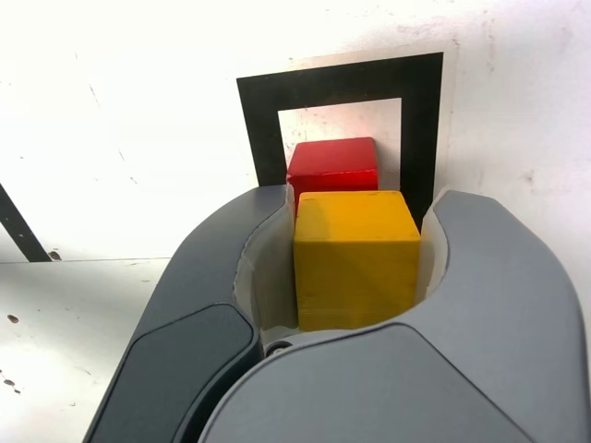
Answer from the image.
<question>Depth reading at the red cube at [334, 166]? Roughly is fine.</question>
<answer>About 0.16m from the camera.</answer>
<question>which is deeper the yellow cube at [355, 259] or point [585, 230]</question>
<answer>I'd go with point [585, 230].</answer>
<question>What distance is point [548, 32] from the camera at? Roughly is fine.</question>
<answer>Somewhere near 0.15m.</answer>
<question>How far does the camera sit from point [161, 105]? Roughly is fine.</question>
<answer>About 0.19m from the camera.</answer>
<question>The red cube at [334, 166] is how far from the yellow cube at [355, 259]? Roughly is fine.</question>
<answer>approx 0.06m</answer>
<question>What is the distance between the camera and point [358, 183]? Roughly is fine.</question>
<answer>The depth is 0.16m.</answer>
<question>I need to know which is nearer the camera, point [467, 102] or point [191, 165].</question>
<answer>point [467, 102]</answer>
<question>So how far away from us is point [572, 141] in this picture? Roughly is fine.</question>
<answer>About 0.18m from the camera.</answer>
